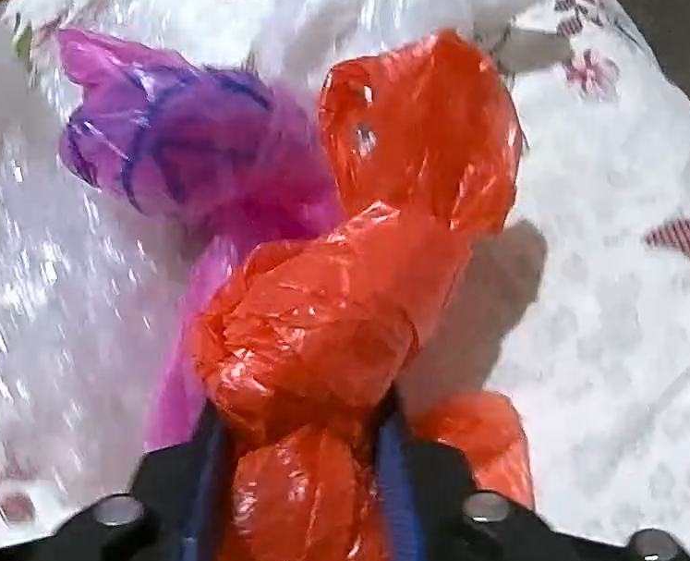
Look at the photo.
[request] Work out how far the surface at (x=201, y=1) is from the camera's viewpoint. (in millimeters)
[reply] around 273 millimeters
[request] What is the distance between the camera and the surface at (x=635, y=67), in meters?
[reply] around 0.191 meters
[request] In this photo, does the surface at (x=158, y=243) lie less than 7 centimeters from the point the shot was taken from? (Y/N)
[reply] N
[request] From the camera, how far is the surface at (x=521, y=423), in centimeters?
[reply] around 13.0 centimeters
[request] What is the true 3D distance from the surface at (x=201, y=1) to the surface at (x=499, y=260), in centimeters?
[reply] around 22.0 centimeters
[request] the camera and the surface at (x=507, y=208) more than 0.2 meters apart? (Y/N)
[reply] N
